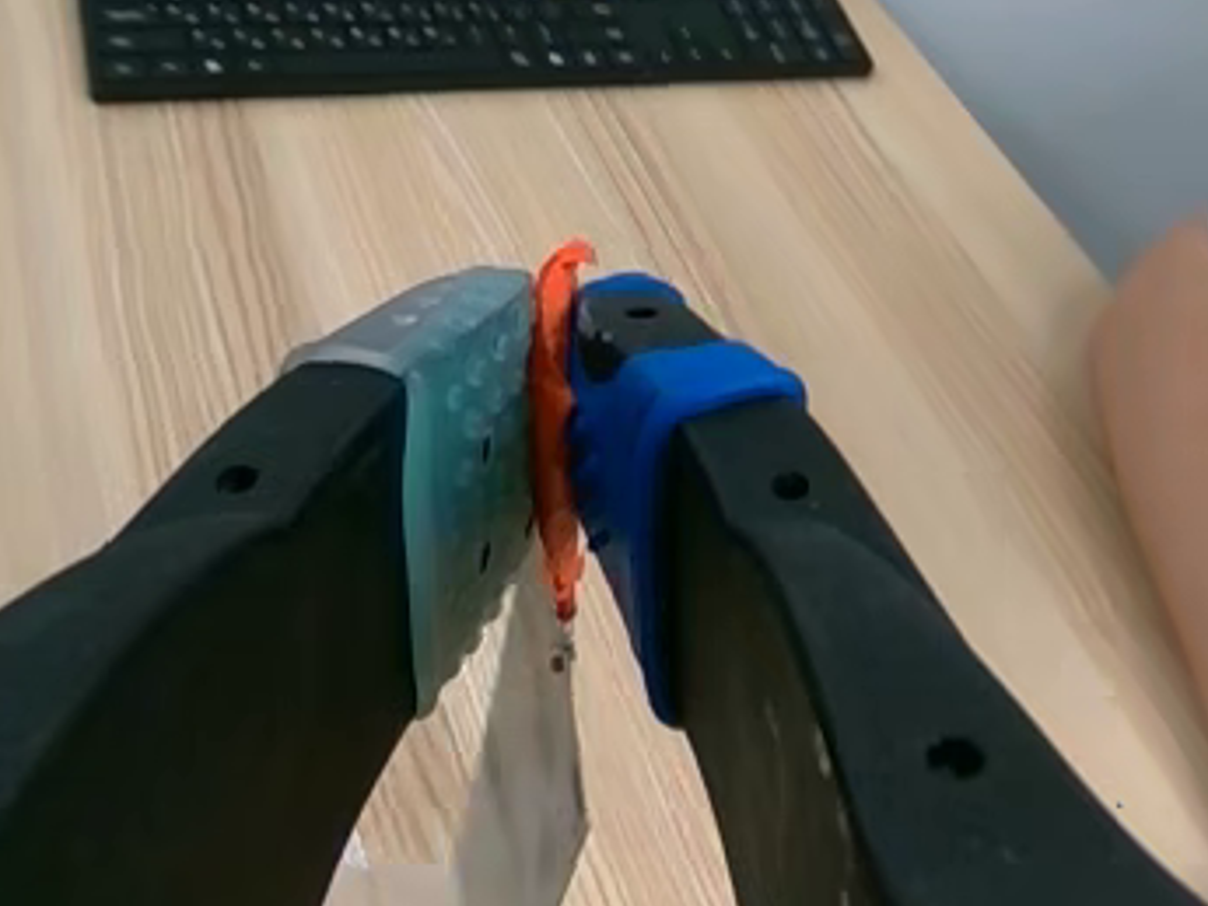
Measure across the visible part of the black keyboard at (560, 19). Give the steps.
True size ≈ 40.6 cm
Edges: (82, 19), (845, 19)
Apparent size = 845 - 82 = 763 px
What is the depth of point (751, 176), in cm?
69.2
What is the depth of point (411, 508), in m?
0.10
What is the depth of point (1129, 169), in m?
0.87
